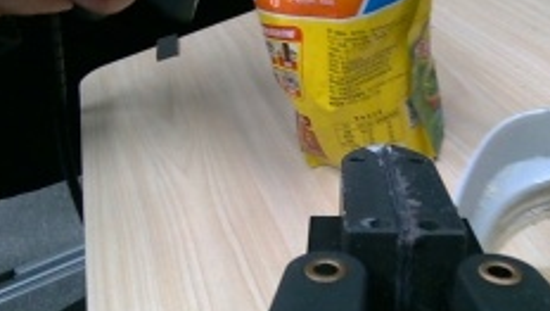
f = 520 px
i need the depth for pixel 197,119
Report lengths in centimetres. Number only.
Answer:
39.4
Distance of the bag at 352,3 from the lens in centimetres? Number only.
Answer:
22.3
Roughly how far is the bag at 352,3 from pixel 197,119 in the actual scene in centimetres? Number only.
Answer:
19.8
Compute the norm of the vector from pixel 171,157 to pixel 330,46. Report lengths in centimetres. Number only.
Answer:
16.7
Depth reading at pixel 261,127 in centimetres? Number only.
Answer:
36.3
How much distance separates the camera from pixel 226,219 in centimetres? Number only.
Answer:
30.1
